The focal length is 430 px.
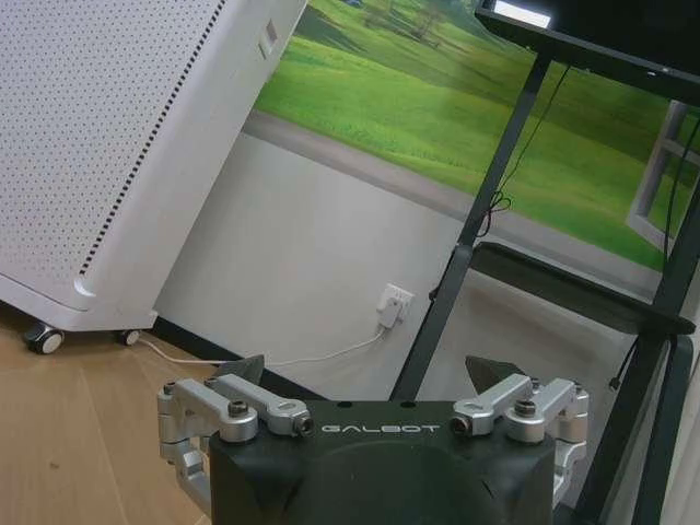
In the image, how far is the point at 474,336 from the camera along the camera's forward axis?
1217 millimetres

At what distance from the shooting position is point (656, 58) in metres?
1.02

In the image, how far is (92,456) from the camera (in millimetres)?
564

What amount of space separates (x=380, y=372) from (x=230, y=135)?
757mm

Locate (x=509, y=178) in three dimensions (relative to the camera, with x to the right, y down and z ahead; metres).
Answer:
(0.488, -0.259, 1.261)

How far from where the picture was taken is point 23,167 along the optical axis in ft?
2.77

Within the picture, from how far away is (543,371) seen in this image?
3.886 ft

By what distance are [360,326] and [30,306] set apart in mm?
783

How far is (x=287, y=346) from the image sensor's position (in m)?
1.25

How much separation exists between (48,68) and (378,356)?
1.03 metres

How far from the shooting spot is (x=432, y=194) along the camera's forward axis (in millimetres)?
1272

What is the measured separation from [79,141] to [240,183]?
521 mm

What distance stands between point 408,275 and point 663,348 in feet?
2.16

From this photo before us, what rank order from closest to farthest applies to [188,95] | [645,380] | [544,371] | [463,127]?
1. [188,95]
2. [645,380]
3. [544,371]
4. [463,127]

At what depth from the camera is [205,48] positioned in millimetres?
855

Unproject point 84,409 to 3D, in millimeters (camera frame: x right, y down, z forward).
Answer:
(-413, 229, 678)

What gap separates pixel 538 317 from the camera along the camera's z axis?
1.21m

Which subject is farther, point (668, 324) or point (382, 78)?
point (382, 78)

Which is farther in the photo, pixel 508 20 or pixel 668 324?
pixel 508 20

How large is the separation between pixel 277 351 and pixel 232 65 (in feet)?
2.50

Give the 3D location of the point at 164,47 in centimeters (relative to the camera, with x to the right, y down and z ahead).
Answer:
(-36.0, -44.0, 85.2)

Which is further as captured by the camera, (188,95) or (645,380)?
(645,380)

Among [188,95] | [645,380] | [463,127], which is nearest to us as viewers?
[188,95]
